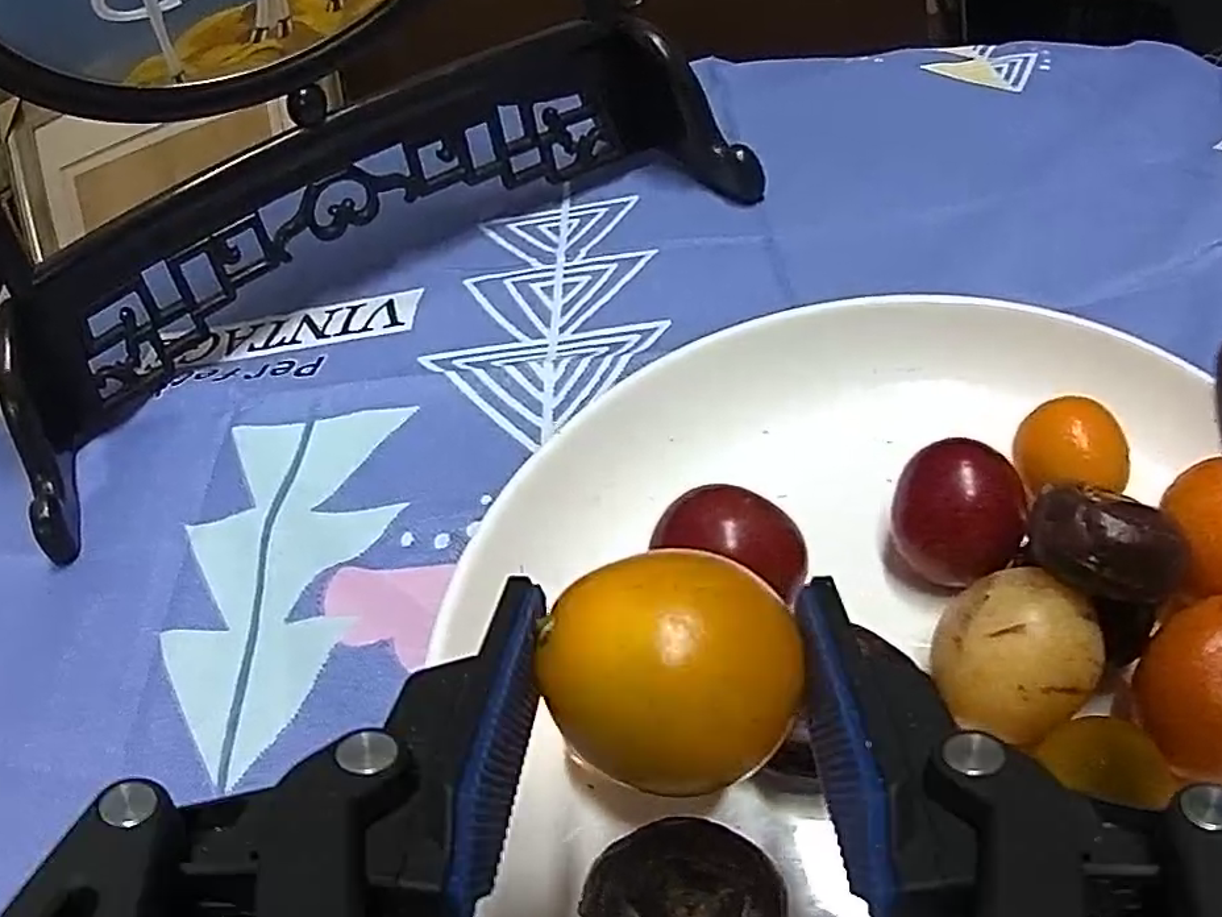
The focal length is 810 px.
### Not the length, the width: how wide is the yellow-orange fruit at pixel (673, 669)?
roughly 3.6 centimeters

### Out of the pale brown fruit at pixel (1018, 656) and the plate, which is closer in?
the pale brown fruit

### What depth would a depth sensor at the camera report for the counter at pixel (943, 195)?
roughly 38.3 centimeters

